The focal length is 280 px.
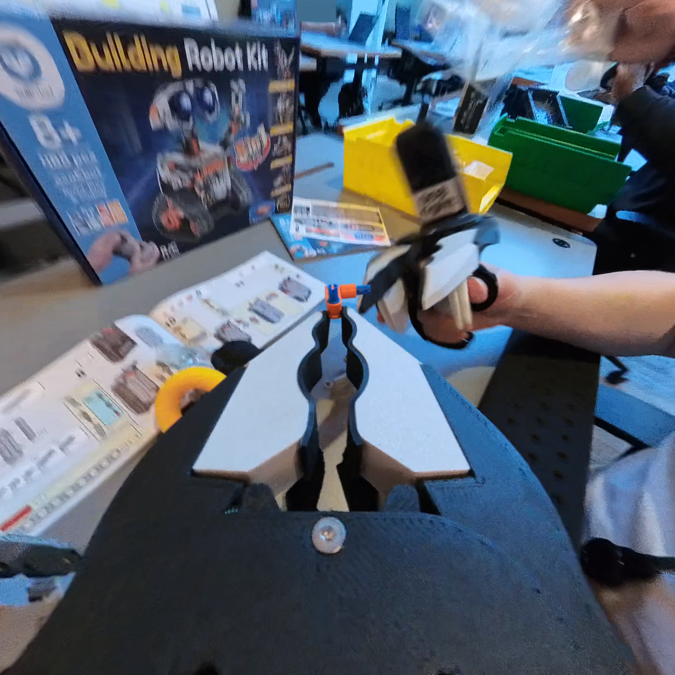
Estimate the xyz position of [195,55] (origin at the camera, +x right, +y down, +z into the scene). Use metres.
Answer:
(-0.138, -0.275, 0.276)

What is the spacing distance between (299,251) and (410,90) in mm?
4682

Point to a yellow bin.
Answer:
[372,164]

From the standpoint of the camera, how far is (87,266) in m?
0.309

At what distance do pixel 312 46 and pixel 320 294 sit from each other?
2455mm

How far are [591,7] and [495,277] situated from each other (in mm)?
382

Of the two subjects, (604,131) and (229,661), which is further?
(604,131)

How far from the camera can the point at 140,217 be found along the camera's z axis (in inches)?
12.66

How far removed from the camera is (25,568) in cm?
13.3

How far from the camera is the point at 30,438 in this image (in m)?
0.221

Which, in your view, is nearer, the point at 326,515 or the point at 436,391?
the point at 326,515

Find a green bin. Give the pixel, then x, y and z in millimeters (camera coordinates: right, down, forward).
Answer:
[559, 164], at (472, -367, 602)

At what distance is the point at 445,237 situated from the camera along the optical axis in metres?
0.212

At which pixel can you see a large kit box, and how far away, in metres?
(146, 128), 0.279 metres

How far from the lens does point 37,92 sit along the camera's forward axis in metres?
0.215

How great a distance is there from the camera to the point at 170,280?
14.08 inches

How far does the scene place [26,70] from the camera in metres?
0.206

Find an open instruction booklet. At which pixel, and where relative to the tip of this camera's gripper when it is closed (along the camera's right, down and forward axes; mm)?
(146, 365), offset (-176, 41, 109)

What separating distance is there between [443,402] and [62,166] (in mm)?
361

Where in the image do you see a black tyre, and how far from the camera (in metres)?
[233, 354], 0.241 metres

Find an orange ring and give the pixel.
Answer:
(180, 391)

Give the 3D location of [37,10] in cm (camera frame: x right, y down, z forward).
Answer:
(-20.9, -22.7, 19.7)

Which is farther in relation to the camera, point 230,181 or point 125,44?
point 230,181
